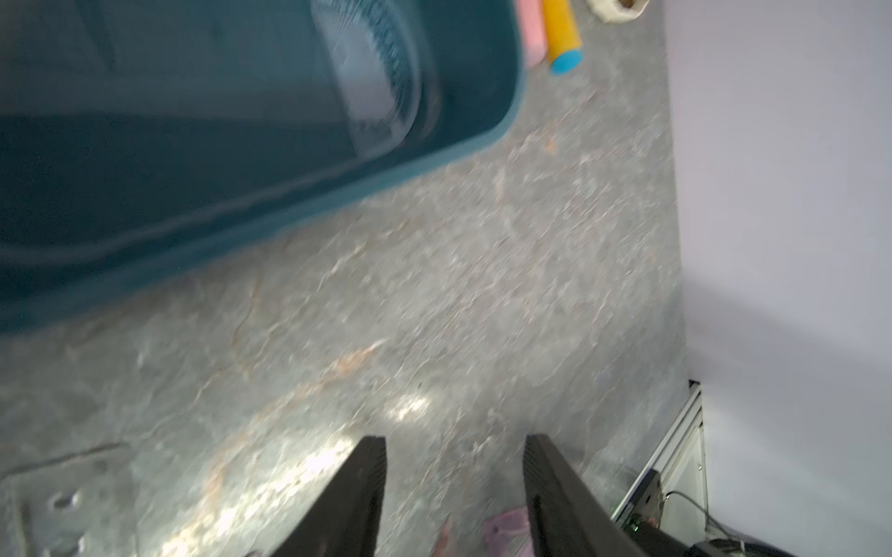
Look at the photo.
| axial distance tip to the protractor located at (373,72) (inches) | 6 |
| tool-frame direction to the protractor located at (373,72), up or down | up |
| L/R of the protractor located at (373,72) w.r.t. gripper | left |
